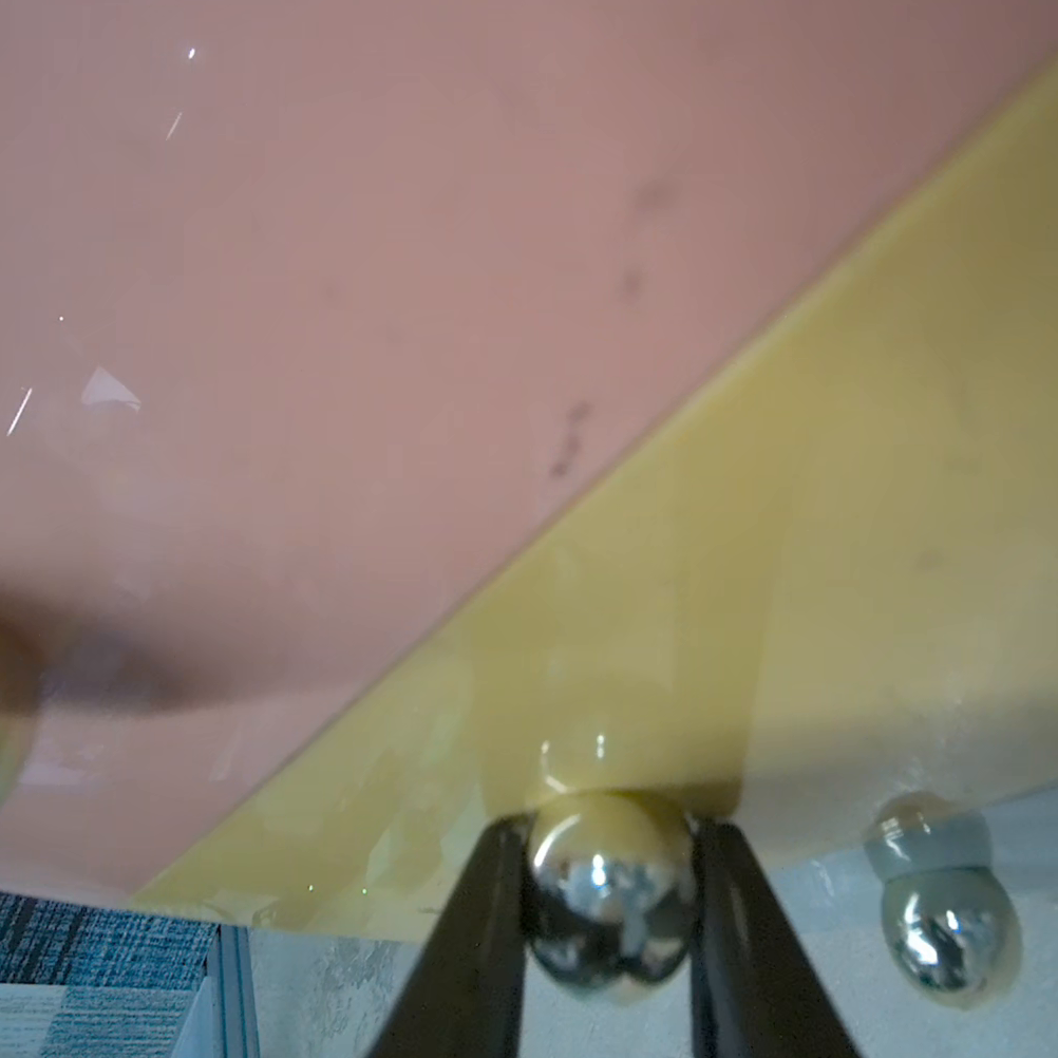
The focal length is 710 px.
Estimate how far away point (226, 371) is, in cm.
4.3
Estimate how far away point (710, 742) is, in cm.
8.0
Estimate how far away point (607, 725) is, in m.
0.076
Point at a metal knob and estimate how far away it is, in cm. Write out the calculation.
Position in the image: (612, 903)
Endpoints: (531, 893), (697, 897)
Span in the image = sqrt((697 - 531)**2 + (897 - 893)**2) = 166 px
Real span ~ 2.0 cm
Distance from the camera = focal length * real span / span in the image = 710 * 2.0 / 166 = 8.6 cm
